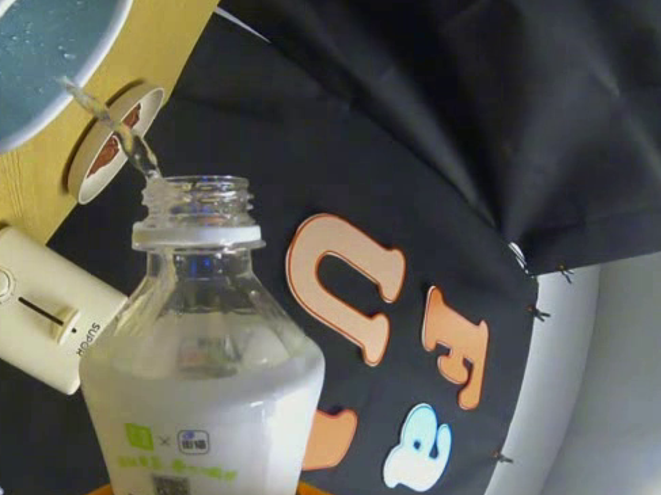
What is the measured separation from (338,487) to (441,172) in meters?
0.882

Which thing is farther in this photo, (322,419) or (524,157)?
(524,157)

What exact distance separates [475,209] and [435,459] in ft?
2.468

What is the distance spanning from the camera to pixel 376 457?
2.599 ft

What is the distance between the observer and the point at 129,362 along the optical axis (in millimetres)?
77

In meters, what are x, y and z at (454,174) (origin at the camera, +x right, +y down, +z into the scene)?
(0.333, -0.222, 1.134)

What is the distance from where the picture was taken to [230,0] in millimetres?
856

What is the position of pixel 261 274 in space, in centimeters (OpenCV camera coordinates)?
(-11.9, 5.4, 76.7)

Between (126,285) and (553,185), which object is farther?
(553,185)

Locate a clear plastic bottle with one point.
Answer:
[204,418]

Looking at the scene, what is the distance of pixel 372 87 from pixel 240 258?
39.31 inches

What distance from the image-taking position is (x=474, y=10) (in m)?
0.760

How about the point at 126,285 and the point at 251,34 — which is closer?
the point at 126,285

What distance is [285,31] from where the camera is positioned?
0.910 meters

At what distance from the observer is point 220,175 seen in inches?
30.84

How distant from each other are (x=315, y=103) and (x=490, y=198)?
1.820ft

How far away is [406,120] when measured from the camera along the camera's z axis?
40.81 inches

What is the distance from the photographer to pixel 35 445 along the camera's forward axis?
450mm
